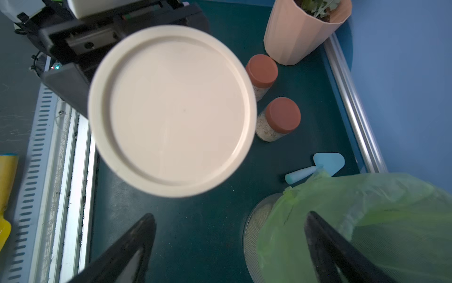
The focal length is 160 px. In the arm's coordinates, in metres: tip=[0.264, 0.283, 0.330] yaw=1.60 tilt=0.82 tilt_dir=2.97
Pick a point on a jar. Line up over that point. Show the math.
Jar: pixel (280, 118)
Where the gripper would land: (199, 198)
Gap right in the picture: about 0.169 m
Gap up in the picture: about 0.168 m
Picture right, in the arm's axes = (cos(yaw), sin(yaw)) = (cos(1.60), sin(1.60)) = (-0.029, 1.000)
Picture up, in the arm's axes = (-sin(yaw), cos(yaw)) = (-1.000, -0.029)
Move = gap right * picture right + gap up * picture up = 0.169 * (-0.029, 1.000) + 0.168 * (-1.000, -0.029) = (-0.173, 0.164) m
New position = tip + move = (0.264, 0.283) + (-0.173, 0.164) = (0.091, 0.447) m
Length of the move = sqrt((-0.173)^2 + 0.164^2) = 0.238 m
Lined up before moving (within 0.02 m)? 0.238 >= 0.02, so no
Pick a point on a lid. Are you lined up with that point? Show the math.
Lid: pixel (171, 103)
Where the gripper would land: (199, 198)
Gap right in the picture: about -0.035 m
Gap up in the picture: about 0.055 m
Picture right, in the arm's axes = (cos(yaw), sin(yaw)) = (cos(1.60), sin(1.60)) = (-0.029, 1.000)
Picture up, in the arm's axes = (-sin(yaw), cos(yaw)) = (-1.000, -0.029)
Move = gap right * picture right + gap up * picture up = -0.035 * (-0.029, 1.000) + 0.055 * (-1.000, -0.029) = (-0.054, -0.037) m
New position = tip + move = (0.264, 0.283) + (-0.054, -0.037) = (0.210, 0.246) m
Length of the move = sqrt((-0.054)^2 + (-0.037)^2) = 0.065 m
Lined up (within 0.02 m)? 0.065 >= 0.02, so no
